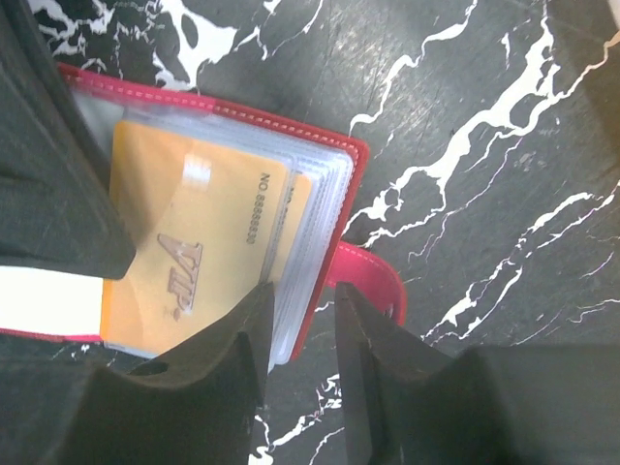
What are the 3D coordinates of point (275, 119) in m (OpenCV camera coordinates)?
(-0.012, -0.040, 0.151)

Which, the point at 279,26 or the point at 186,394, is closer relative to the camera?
the point at 186,394

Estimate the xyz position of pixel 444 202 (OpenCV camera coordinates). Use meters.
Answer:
(0.054, -0.012, 0.171)

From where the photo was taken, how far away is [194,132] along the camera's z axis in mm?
133

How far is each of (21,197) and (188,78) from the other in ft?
0.22

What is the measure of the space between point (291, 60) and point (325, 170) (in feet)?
0.14

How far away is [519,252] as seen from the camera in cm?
18.3

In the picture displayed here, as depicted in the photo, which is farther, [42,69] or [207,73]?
[207,73]

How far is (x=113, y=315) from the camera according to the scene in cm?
14.8

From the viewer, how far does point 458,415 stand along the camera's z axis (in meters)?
0.04

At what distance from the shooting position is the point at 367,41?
0.473 feet

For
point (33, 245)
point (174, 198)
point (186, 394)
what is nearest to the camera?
point (186, 394)

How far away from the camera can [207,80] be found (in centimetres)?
14.7

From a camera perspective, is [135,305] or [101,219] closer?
[101,219]

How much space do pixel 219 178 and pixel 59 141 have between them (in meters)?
0.05

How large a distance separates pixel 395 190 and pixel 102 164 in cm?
10.7

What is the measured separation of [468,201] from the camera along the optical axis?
171mm

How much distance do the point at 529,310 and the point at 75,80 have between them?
210mm

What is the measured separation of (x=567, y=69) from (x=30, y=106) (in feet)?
0.56

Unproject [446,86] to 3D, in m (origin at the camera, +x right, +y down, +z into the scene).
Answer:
(0.049, -0.053, 0.152)

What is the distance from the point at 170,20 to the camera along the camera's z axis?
0.14 m

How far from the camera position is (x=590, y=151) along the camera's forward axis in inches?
6.52

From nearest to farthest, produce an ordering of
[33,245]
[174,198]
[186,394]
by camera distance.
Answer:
1. [186,394]
2. [33,245]
3. [174,198]
